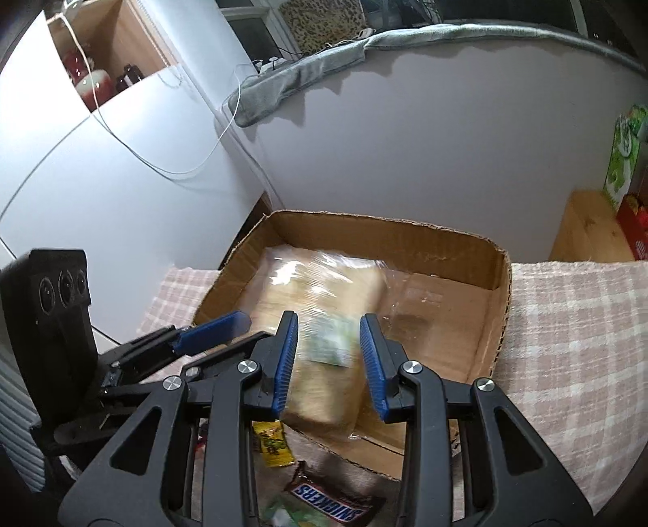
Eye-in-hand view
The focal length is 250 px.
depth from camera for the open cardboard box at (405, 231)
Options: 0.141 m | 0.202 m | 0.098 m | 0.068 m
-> 0.202 m
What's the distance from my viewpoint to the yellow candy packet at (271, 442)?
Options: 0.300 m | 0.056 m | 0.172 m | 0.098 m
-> 0.172 m
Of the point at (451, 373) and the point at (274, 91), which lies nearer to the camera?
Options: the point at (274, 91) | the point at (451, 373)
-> the point at (451, 373)
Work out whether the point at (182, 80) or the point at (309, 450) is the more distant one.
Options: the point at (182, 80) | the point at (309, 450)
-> the point at (182, 80)
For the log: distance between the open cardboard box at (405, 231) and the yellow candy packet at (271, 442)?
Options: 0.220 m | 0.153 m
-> 0.220 m
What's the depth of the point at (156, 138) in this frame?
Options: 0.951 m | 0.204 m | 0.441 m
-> 0.441 m
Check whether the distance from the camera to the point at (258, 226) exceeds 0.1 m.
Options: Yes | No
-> Yes
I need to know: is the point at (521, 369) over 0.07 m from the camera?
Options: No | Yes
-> Yes
